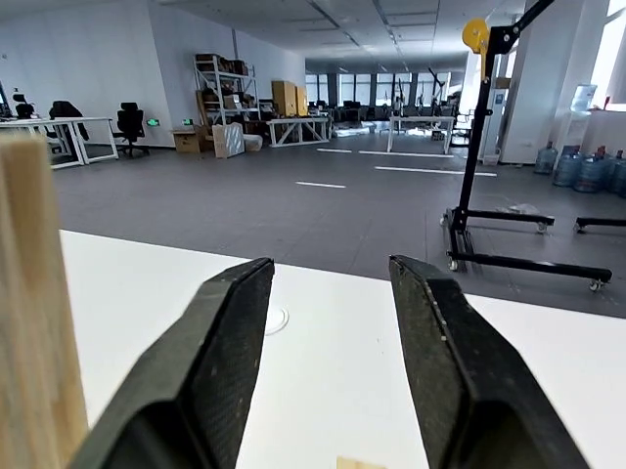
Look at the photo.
range to the point at x=201, y=288 (centimetres) ... 7
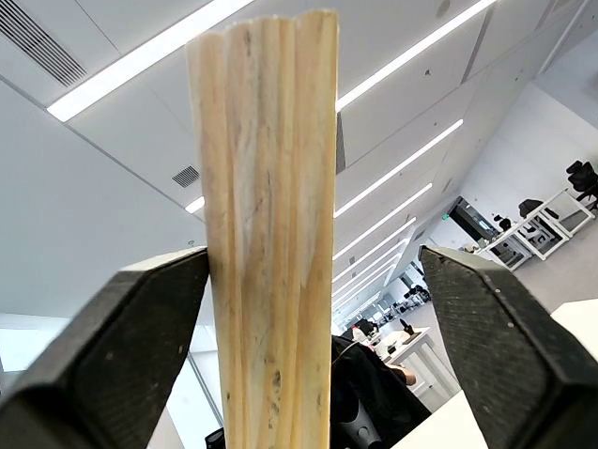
range to the point at x=142, y=350 (centimetres) ... 6
